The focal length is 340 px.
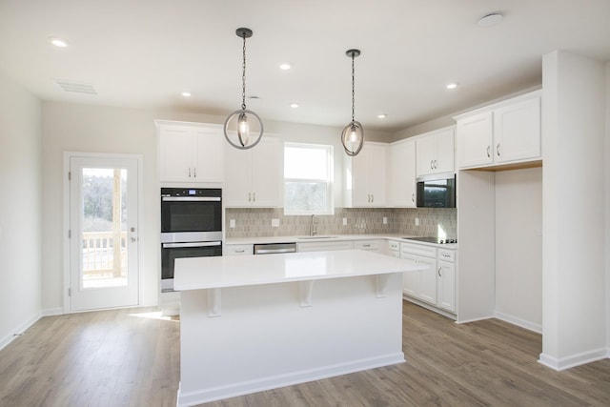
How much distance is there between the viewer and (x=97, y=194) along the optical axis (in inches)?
177

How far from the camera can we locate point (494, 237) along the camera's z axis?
4.25 metres

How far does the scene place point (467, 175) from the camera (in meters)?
4.11

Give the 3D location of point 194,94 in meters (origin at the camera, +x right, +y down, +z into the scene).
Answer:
(-1.30, -1.28, 4.05)

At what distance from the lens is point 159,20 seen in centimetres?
242

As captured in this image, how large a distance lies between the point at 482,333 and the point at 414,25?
3.18 meters

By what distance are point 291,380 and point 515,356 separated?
207cm

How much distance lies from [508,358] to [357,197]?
295 centimetres

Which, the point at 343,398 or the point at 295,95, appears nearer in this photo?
the point at 343,398

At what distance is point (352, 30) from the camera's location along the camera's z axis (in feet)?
8.38

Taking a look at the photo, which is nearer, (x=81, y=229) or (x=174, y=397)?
(x=174, y=397)

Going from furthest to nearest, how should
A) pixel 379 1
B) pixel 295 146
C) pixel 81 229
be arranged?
pixel 295 146 > pixel 81 229 > pixel 379 1

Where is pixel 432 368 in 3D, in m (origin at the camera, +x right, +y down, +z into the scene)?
(1.07, 1.39, 2.89)

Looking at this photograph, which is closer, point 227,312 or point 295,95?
point 227,312

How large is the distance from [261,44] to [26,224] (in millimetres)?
3383

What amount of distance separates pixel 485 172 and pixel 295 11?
3.11m

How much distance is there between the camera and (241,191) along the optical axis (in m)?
4.73

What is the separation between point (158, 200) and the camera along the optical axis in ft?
14.0

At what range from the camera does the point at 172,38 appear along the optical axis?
8.82ft

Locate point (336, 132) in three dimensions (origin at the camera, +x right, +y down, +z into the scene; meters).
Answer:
(0.52, -1.16, 5.64)

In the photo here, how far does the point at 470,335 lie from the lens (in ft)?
11.9

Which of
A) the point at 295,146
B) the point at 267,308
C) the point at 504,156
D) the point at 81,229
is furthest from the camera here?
the point at 295,146

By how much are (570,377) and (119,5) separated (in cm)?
430
